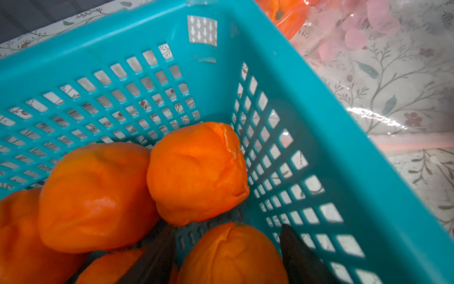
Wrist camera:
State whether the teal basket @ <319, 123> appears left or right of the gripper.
Right
